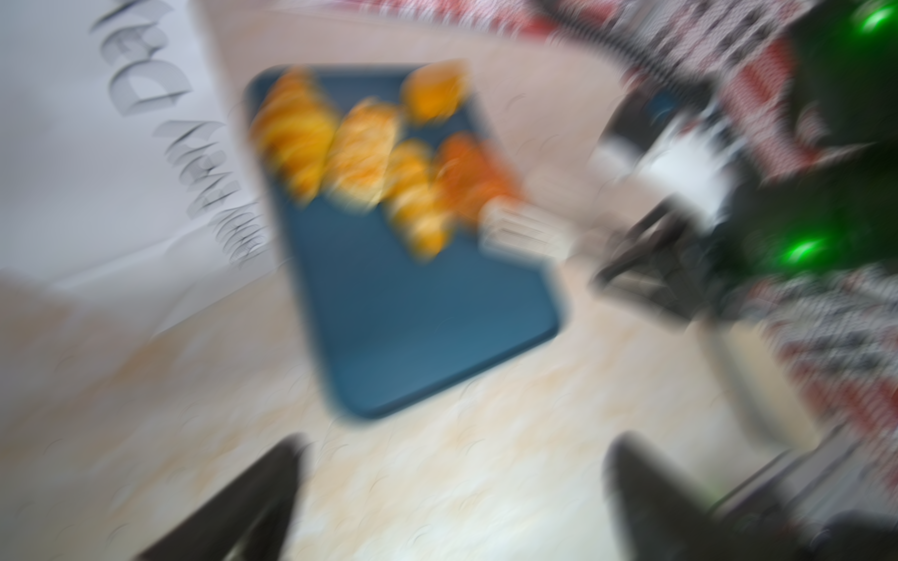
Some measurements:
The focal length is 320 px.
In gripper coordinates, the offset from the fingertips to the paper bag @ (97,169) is six inches to the left, three inches up and three inches forward.
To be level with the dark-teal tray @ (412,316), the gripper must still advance eight inches.
